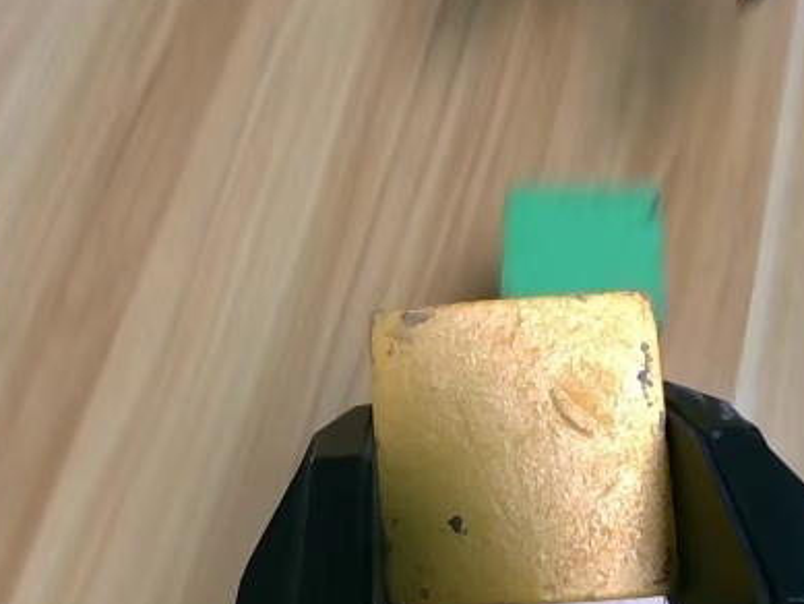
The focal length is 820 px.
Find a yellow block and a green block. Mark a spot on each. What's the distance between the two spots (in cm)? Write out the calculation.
Yellow block: at (517, 408), depth ~ 11.1 cm
Green block: at (577, 240), depth ~ 21.5 cm
Gap across the image ~ 5.2 cm
Depth gap = 21.5 - 11.1 = 10.4 cm
Total distance = sqrt(gap across the image**2 + depth gap**2) = sqrt(5.2**2 + 10.4**2) = 11.6 cm
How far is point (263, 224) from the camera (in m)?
0.303
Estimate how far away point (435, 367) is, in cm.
11.4
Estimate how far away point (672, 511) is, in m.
0.109
